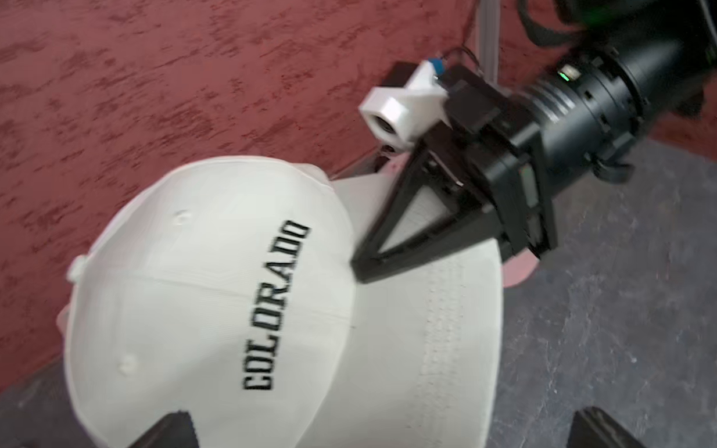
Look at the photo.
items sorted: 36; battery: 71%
(1) What's the distance from my viewpoint to the point at x=704, y=343 in millimeters?
Solution: 415
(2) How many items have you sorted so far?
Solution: I have sorted 36 items so far.
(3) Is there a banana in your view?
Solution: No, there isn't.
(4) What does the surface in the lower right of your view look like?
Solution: It is a dark grey, slightly mottled surface.
(5) What's the z-distance of pixel x=1, y=129 from the camera in millimeters?
Solution: 455
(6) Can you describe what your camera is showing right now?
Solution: A black robotic gripper is holding a white cap with COLORADO in black letters by its brim, with a reddish textured surface and a dark grey surface behind it.
